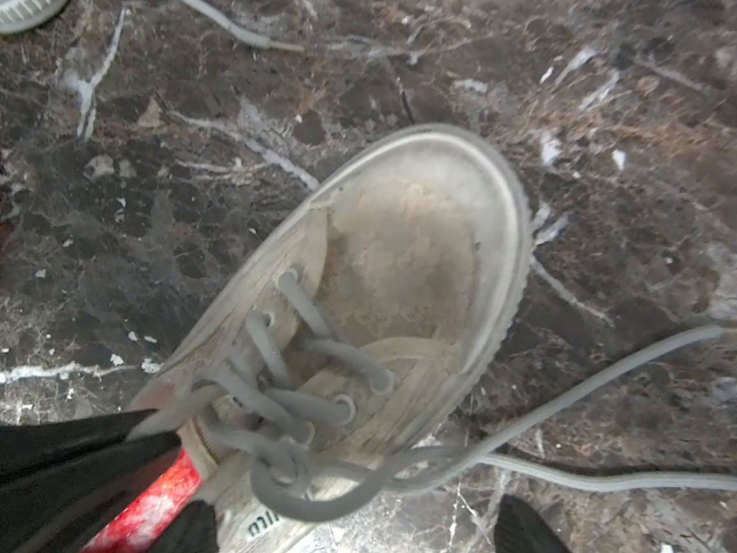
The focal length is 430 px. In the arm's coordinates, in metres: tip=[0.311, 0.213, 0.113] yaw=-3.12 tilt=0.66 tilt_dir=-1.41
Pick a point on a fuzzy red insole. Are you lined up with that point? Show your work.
Fuzzy red insole: pixel (116, 546)
Going straight down, the gripper lands at: (367, 474)
Gap right in the image: about -0.112 m
Gap up in the image: about -0.041 m
Image right, in the arm's axes = (cos(yaw), sin(yaw)) = (cos(-3.12), sin(-3.12)) = (-1.000, -0.022)
Image up, in the arm's axes = (-sin(yaw), cos(yaw)) = (0.022, -1.000)
Move = gap right * image right + gap up * image up = -0.112 * (-1.000, -0.022) + (-0.041) * (0.022, -1.000) = (0.111, 0.043) m
Goal = tip + move = (0.311, 0.213) + (0.111, 0.043) = (0.422, 0.256) m
Distance to move = sqrt(0.111^2 + 0.043^2) = 0.119 m
Lined up (within 0.02 m)? 0.119 >= 0.02, so no
